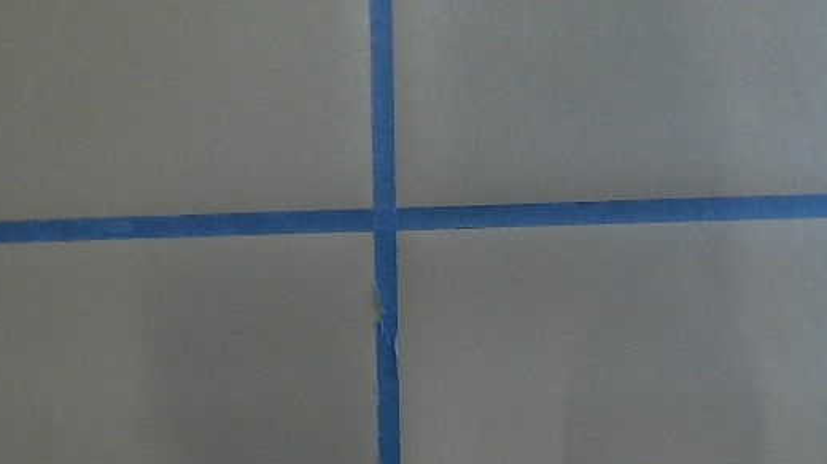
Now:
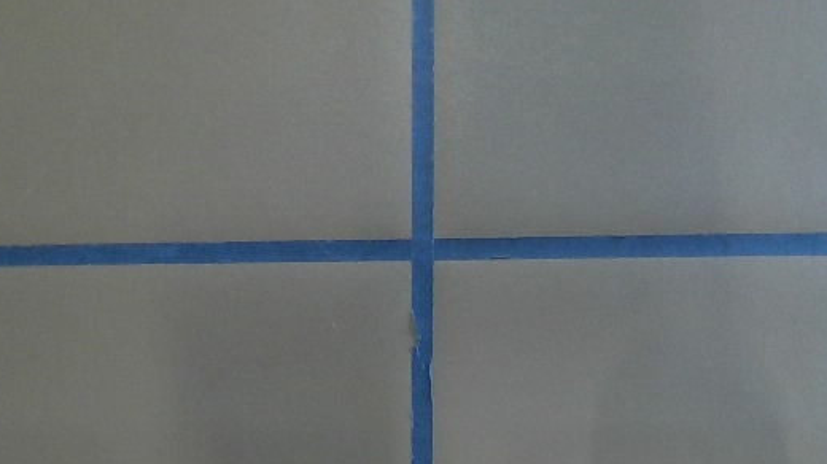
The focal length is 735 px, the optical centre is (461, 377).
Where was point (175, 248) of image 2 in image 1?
[128, 223]
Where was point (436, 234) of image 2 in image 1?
[398, 203]
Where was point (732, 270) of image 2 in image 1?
[706, 236]
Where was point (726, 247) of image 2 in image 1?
[699, 211]
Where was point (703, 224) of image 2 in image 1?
[676, 188]
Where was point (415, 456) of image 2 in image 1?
[382, 434]
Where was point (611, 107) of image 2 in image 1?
[578, 67]
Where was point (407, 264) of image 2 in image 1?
[369, 235]
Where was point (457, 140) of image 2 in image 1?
[418, 104]
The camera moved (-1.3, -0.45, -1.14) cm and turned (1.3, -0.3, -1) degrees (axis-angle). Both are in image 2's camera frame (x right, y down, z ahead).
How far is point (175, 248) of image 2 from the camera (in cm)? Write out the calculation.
In image 1: (128, 223)
Lens distortion: small
Without the rotation = (128, 223) rotated by (-1.3, 0.3, 1) degrees = (137, 235)
Disparity in x = 137 - 175 = -38 px
Pixels from centre = 137 - 461 = -324 px
Depth = (focal length * move right - pixels from centre * move ahead) / disparity = (735 * (-1.3) - (-324) * (-1.14)) / (-38) = (-955.5 - 369.36) / (-38) = -1324.86 / (-38) = 34.9 cm
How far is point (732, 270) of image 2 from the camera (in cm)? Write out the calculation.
In image 1: (706, 236)
Lens distortion: small
Without the rotation = (706, 236) rotated by (-1.3, 0.3, 1) degrees = (712, 257)
Disparity in x = 712 - 732 = -20 px
Pixels from centre = 712 - 461 = 251 px
Depth = (focal length * move right - pixels from centre * move ahead) / disparity = (735 * (-1.3) - 251 * (-1.14)) / (-20) = (-955.5 - (-286.14)) / (-20) = -669.36 / (-20) = 33.5 cm
